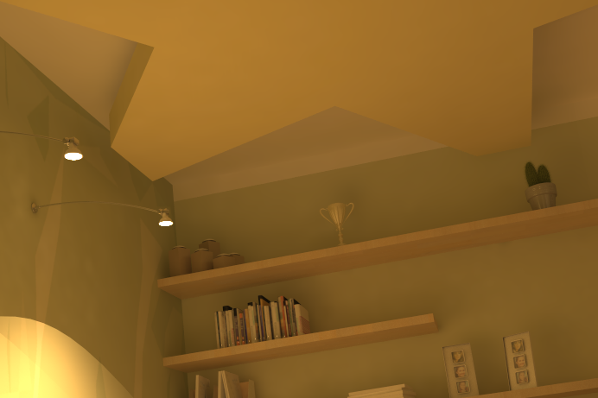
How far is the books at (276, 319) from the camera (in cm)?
381.5
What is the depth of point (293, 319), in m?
3.78
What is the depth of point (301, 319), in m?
3.76
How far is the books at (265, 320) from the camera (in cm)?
383.0
